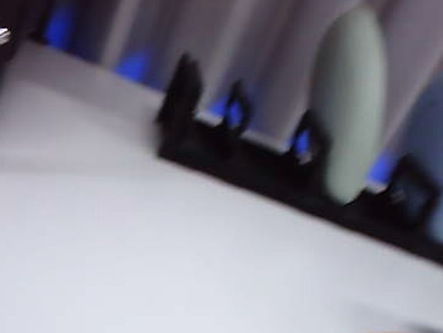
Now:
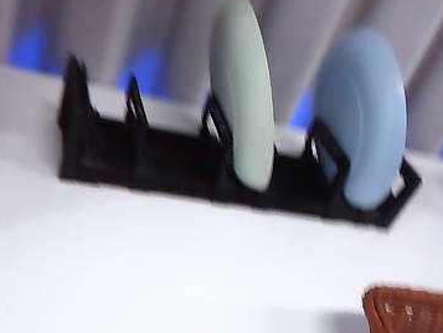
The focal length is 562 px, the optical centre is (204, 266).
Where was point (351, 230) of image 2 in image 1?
[431, 267]
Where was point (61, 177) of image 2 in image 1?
[159, 155]
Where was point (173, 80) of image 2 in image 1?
[261, 115]
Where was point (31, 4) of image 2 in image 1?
[148, 22]
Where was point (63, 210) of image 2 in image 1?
[159, 180]
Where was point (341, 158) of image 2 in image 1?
[434, 186]
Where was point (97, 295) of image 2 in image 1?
[189, 248]
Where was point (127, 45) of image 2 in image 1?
[226, 74]
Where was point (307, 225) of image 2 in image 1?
[388, 252]
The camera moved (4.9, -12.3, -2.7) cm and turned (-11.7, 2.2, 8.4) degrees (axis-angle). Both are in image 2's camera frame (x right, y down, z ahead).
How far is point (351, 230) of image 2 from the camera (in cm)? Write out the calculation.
In image 1: (431, 267)
Lens distortion: small
With the camera's turn undone = (431, 267) rotated by (11.7, -2.2, -8.4) degrees = (401, 119)
Parallax in y = 119 − 230 = -111 px
Pixels from centre = 119 − 266 = -147 px
Depth = (focal length × move down − pixels from centre × move ahead) ÷ parallax = (562 × (-12.3) − (-147) × (-2.7)) ÷ (-111) = (-6912.6 − 396.9) ÷ (-111) = -7309.5 ÷ (-111) = 65.9 cm
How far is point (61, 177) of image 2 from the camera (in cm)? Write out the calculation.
In image 1: (159, 155)
Lens distortion: small
With the camera's turn undone = (159, 155) rotated by (11.7, -2.2, -8.4) degrees = (108, 39)
Parallax in y = 39 − 177 = -138 px
Pixels from centre = 39 − 266 = -227 px
Depth = (focal length × move down − pixels from centre × move ahead) ÷ parallax = (562 × (-12.3) − (-227) × (-2.7)) ÷ (-138) = (-6912.6 − 612.9) ÷ (-138) = -7525.5 ÷ (-138) = 54.5 cm
